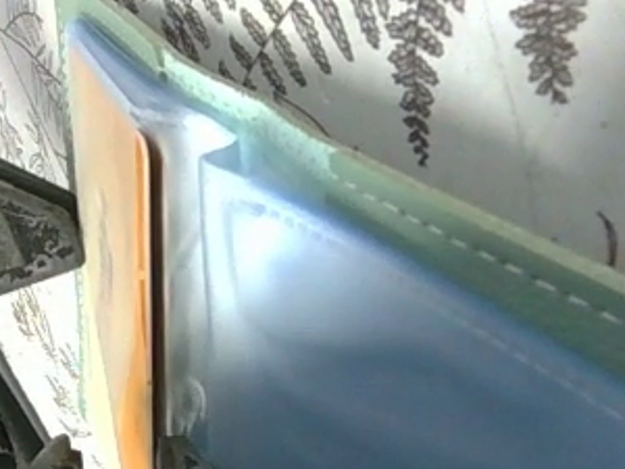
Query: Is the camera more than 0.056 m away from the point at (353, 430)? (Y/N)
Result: Y
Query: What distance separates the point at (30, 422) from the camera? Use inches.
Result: Approximately 12.4 in.
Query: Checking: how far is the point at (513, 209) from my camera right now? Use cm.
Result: Estimated at 9.6 cm.
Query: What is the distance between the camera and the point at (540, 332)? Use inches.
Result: The camera is 3.8 in from the point at (540, 332).
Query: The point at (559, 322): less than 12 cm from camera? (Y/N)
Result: Y
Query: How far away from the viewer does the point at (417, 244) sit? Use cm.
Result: Its depth is about 10.8 cm.
